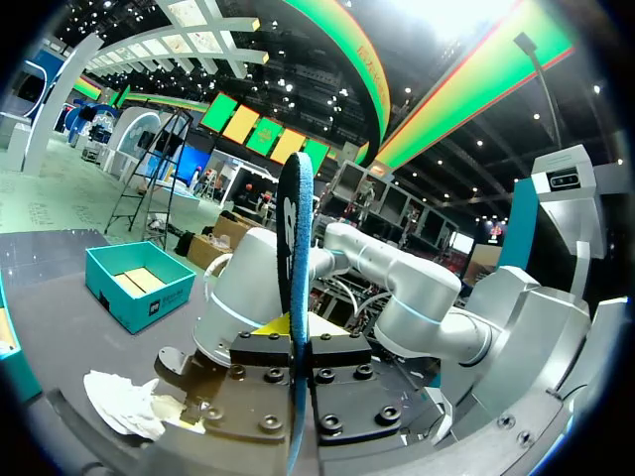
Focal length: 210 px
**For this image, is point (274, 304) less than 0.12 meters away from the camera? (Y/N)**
N

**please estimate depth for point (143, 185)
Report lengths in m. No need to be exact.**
about 3.6 meters

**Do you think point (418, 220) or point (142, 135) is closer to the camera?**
point (418, 220)

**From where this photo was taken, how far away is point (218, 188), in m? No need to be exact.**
about 6.4 meters

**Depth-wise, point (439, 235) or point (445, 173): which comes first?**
point (439, 235)

